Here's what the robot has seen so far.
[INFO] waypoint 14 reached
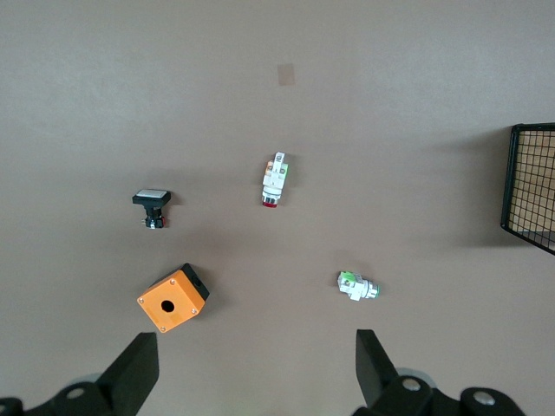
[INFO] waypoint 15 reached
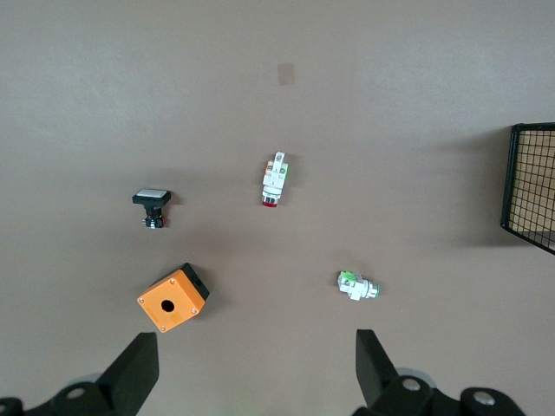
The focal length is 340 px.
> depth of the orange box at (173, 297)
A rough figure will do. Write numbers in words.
fifty-two centimetres
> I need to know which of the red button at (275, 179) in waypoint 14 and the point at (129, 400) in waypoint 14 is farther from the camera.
the red button at (275, 179) in waypoint 14
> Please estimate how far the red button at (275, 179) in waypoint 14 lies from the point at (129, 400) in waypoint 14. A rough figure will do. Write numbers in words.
thirty-nine centimetres
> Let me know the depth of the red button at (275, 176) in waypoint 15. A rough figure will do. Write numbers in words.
forty-nine centimetres
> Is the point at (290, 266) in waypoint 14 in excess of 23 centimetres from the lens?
yes
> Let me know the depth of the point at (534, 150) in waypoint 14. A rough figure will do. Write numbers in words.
forty-six centimetres
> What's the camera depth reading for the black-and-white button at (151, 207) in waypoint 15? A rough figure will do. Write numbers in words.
fifty-two centimetres
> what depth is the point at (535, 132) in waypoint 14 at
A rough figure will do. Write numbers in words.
forty-five centimetres
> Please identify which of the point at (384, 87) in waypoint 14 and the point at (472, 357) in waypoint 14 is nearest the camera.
the point at (384, 87) in waypoint 14
